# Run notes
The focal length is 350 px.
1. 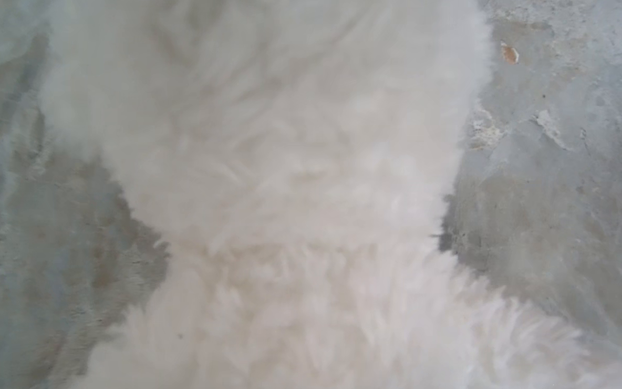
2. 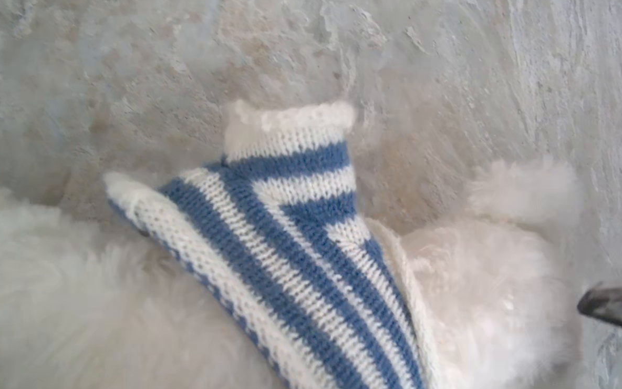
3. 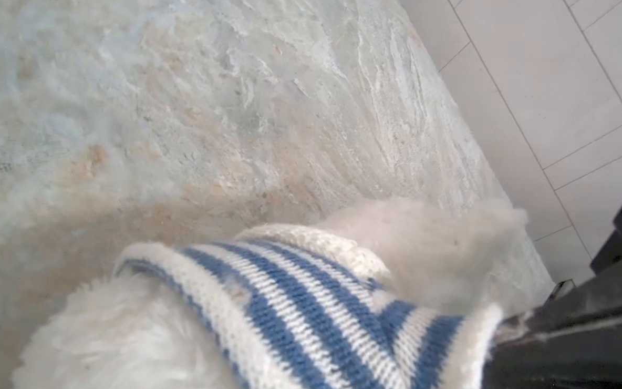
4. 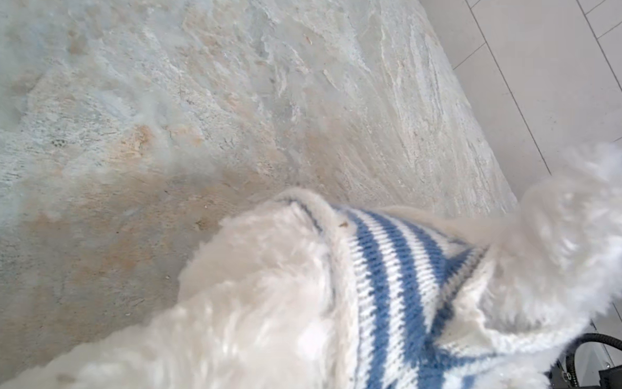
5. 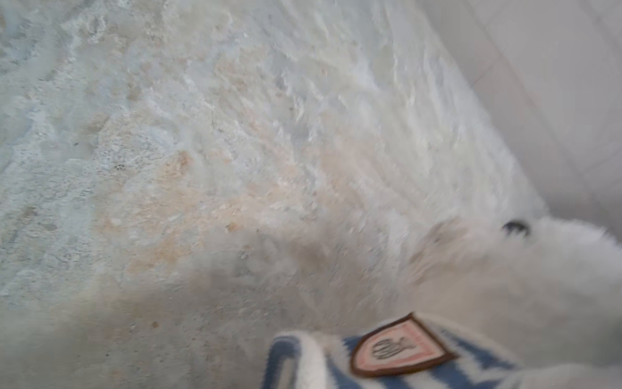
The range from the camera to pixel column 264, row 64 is 39.5 centimeters.
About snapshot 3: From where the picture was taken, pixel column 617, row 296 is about 9.8 centimeters away.
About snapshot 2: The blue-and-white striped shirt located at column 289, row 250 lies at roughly 10.1 centimeters from the camera.
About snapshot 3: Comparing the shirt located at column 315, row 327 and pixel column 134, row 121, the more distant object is pixel column 134, row 121.
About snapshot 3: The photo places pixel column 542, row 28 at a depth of 56.6 centimeters.
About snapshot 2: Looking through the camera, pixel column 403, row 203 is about 24.8 centimeters away.
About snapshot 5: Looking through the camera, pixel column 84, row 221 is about 22.7 centimeters away.
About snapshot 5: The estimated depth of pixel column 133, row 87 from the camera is 29.9 centimeters.
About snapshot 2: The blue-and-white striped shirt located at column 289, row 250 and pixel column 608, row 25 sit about 47.9 centimeters from each other.
